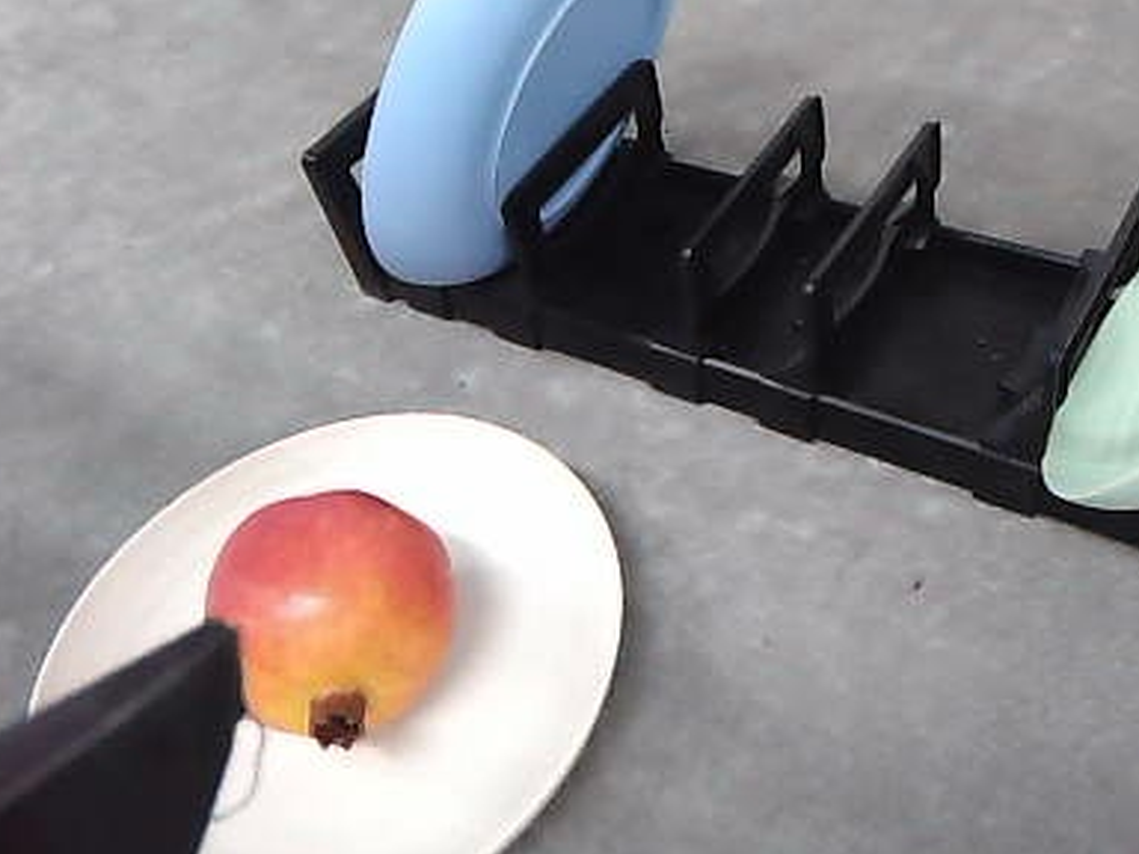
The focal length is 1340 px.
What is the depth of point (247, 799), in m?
0.43
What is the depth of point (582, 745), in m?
0.44
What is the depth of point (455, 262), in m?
0.53
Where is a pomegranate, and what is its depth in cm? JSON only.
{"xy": [333, 615], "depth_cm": 41.0}
